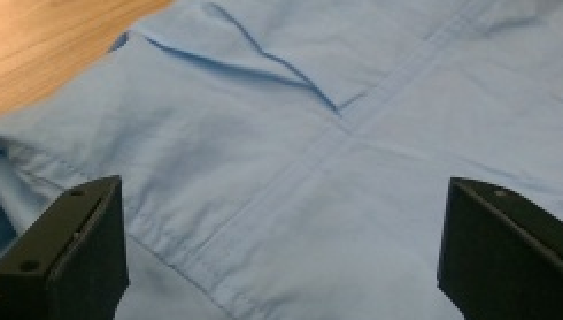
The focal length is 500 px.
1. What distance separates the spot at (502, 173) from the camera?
Roughly 17.1 centimeters.
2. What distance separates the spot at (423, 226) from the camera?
Roughly 15.7 centimeters.
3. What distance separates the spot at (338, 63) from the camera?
Roughly 18.2 centimeters.
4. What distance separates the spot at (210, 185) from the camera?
Roughly 14.7 centimeters.
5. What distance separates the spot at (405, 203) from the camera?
Roughly 16.1 centimeters.
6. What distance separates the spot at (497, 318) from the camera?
Roughly 8.3 centimeters.
